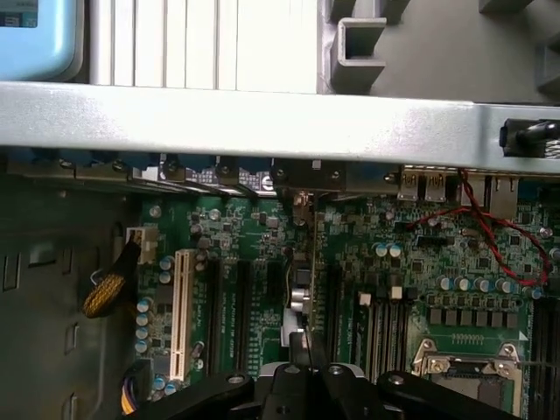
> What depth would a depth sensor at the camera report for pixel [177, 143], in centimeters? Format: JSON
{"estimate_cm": 8.7}
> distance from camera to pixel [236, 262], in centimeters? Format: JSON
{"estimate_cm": 23.9}
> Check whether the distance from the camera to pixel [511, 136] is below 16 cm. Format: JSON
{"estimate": true}
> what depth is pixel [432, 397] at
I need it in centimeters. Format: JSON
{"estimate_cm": 9.1}
